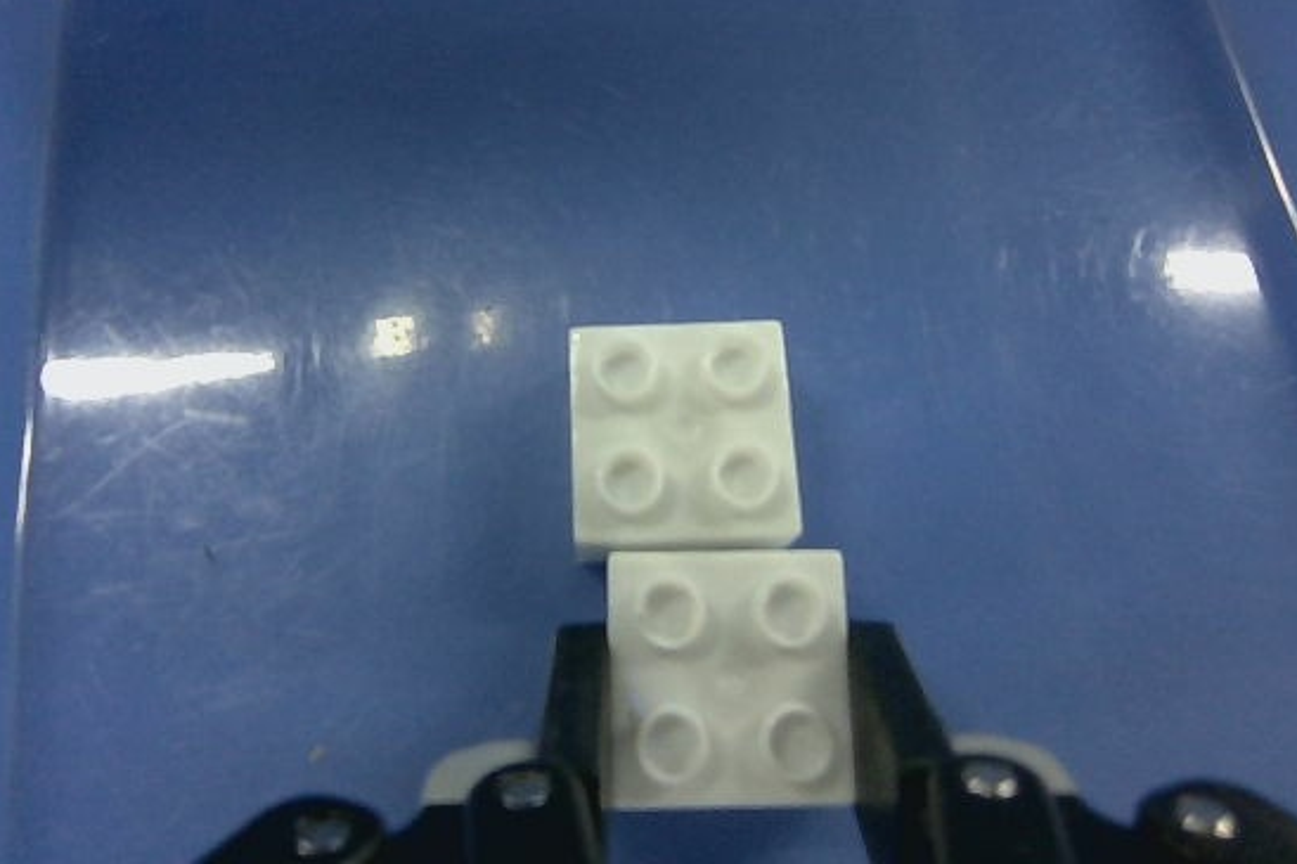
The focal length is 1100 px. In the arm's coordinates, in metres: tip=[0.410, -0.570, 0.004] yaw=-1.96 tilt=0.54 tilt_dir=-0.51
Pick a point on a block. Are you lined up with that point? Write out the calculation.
Block: pixel (725, 640)
Where the gripper would land: (724, 692)
Offset right in the image ≈ -0.002 m
Offset up in the image ≈ 0.006 m
Image right, in the arm's axes = (cos(yaw), sin(yaw)) = (cos(-1.96), sin(-1.96)) = (-0.379, -0.925)
Image up, in the arm's axes = (-sin(yaw), cos(yaw)) = (0.925, -0.379)
Move = offset right · image right + offset up · image up = -0.002 · (-0.379, -0.925) + 0.006 · (0.925, -0.379) = (0.006, 0.000) m
Target = tip + move = (0.410, -0.570) + (0.006, 0.000) = (0.416, -0.570) m
Distance to move = √(0.006² + 0.000²) = 0.006 m
Lined up (within 0.02 m)? 0.006 < 0.02, so yes
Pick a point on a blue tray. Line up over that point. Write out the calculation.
Blue tray: pixel (337, 65)
Where the gripper would land: (724, 692)
Offset right in the image ≈ -0.066 m
Offset up in the image ≈ 0.108 m
Image right, in the arm's axes = (cos(yaw), sin(yaw)) = (cos(-1.96), sin(-1.96)) = (-0.379, -0.925)
Image up, in the arm's axes = (-sin(yaw), cos(yaw)) = (0.925, -0.379)
Move = offset right · image right + offset up · image up = -0.066 · (-0.379, -0.925) + 0.108 · (0.925, -0.379) = (0.125, 0.020) m
Target = tip + move = (0.410, -0.570) + (0.125, 0.020) = (0.535, -0.550) m
Distance to move = √(0.125² + 0.020²) = 0.127 m
Lined up before moving (within 0.02 m)? 0.127 ≥ 0.02, so no
